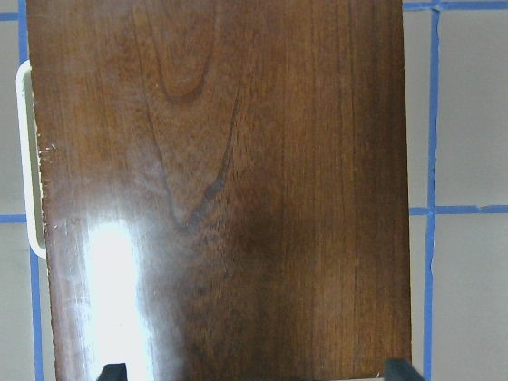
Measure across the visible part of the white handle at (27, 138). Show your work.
Actual span ≈ 16.8 cm
Endpoints: (21, 65), (38, 255)
Span in pixels = sqrt((38 - 21)^2 + (255 - 65)^2) = 191 px
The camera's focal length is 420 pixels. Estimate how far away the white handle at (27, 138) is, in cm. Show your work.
Distance from the camera = focal length * actual span / span in pixels = 420 * 16.8 / 191 = 36.9 cm
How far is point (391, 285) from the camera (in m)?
0.31
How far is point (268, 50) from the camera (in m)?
0.29
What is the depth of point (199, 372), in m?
0.31
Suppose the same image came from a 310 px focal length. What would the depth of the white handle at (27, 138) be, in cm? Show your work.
Distance from the camera = focal length * actual span / span in pixels = 310 * 16.8 / 191 = 27.3 cm
